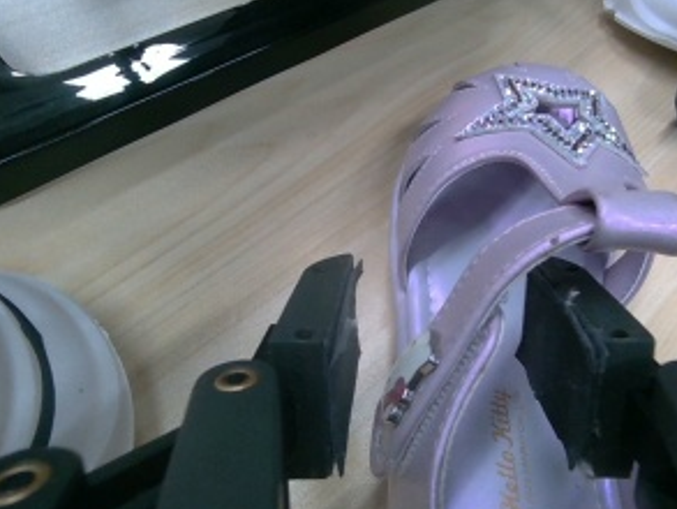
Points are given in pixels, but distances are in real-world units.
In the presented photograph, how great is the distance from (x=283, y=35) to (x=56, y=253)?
10.9 cm

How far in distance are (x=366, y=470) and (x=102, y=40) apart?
18.6 centimetres

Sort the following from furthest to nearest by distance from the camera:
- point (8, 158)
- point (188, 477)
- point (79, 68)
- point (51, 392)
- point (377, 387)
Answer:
point (79, 68) → point (8, 158) → point (377, 387) → point (51, 392) → point (188, 477)

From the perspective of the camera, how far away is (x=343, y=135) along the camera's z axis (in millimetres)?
183

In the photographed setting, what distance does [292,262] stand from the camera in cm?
15.3

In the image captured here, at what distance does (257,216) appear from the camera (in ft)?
0.532

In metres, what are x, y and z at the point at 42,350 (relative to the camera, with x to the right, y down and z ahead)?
(-0.057, 0.019, 0.103)

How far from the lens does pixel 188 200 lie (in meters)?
0.164

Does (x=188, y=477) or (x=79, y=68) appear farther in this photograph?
(x=79, y=68)

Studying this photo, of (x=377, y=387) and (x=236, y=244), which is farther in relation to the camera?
(x=236, y=244)

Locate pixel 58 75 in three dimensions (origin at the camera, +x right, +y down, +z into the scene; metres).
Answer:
(-0.090, -0.058, 0.173)

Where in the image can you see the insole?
(504, 496)

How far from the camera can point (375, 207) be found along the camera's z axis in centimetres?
16.6

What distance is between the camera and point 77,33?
206mm

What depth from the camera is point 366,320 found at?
0.137 m

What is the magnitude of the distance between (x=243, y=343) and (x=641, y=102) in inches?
7.43

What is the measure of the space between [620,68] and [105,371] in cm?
23.1

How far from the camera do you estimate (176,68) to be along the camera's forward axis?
17.9 centimetres
